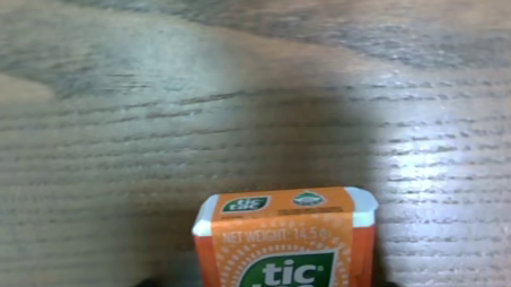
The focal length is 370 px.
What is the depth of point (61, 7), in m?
0.077
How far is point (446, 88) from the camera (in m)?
0.082
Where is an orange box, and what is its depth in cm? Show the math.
Pixel: (284, 241)
Opposite edges: (203, 279), (370, 279)
Size in the image = 370 - 203 = 167 px
Real size ~ 3.7 cm
Depth = focal length * real size / size in the image = 370 * 3.7 / 167 = 8.2 cm
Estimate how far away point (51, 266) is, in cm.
9.6
